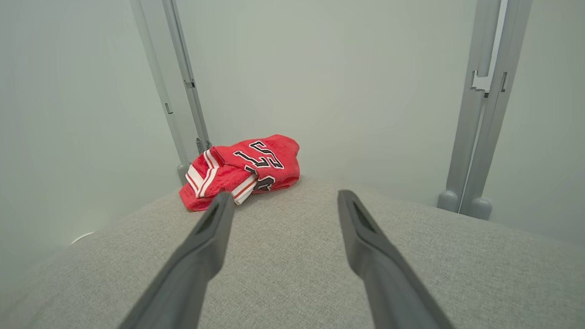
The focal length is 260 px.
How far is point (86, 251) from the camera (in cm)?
37.3
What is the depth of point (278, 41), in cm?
75.2
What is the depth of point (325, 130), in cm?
76.7
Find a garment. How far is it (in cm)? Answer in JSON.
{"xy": [242, 170], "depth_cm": 40.5}
